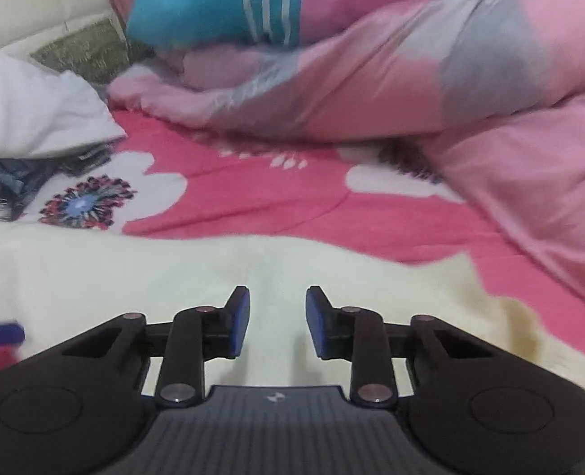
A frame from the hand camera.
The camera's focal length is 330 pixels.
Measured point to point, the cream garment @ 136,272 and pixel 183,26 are 349mm apart.
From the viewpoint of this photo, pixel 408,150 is 344mm away.
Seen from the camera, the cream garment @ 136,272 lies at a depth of 261mm.
